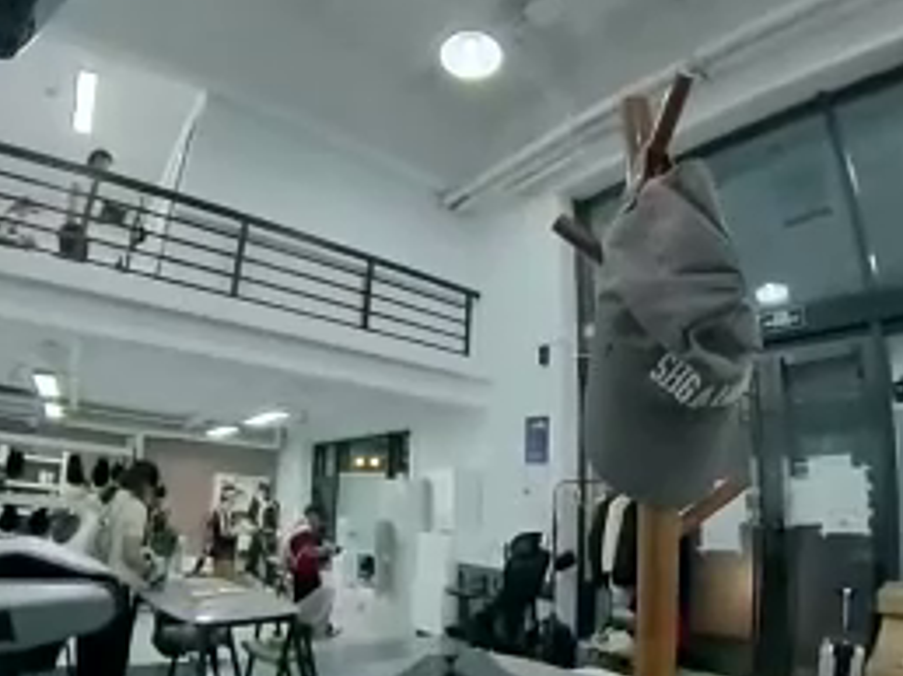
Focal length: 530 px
### For my lab report, what is the width of the grey cap seen at 673,330?
110 millimetres, roughly.

### So how far away from us is the grey cap seen at 673,330 in this picture?
Roughly 317 millimetres from the viewpoint.

